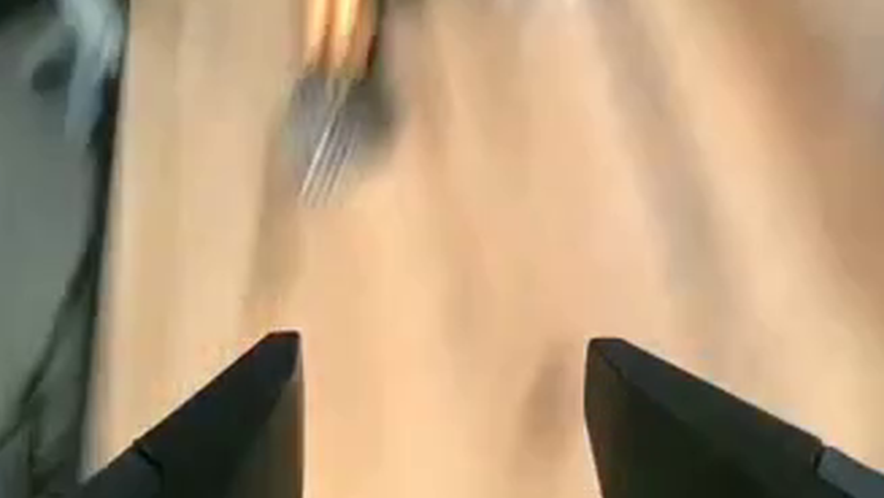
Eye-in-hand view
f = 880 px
the orange-handled fork near [336, 31] left-right relation to gripper ... left
end effector approach distance the orange-handled fork near [336, 31] (inches) ... 16.2
